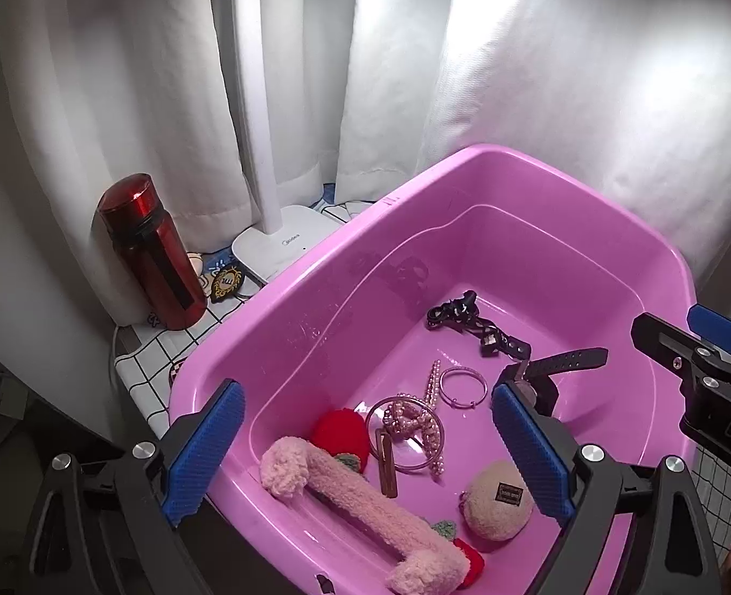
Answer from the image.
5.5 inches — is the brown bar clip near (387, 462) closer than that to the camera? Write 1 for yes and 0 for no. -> 0
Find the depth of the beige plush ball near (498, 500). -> 8.4 inches.
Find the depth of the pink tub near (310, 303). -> 7.3 inches.
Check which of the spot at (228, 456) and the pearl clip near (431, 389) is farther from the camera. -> The pearl clip near (431, 389).
